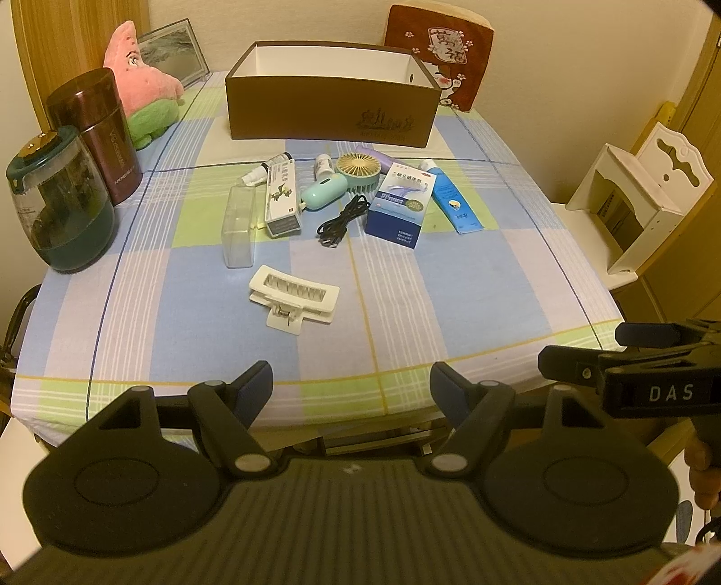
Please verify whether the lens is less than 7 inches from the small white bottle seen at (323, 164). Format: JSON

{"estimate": false}

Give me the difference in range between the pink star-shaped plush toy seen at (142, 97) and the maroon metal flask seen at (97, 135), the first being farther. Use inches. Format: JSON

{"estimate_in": 3.9}

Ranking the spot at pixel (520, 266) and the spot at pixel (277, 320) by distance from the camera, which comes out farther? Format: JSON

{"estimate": "spot at pixel (520, 266)"}

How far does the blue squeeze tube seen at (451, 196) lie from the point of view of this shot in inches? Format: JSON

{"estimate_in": 18.2}

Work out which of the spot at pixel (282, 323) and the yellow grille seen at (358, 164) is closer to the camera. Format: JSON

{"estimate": "spot at pixel (282, 323)"}

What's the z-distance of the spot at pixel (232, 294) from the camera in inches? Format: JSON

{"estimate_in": 13.3}

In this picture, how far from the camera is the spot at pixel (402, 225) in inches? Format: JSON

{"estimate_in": 15.0}

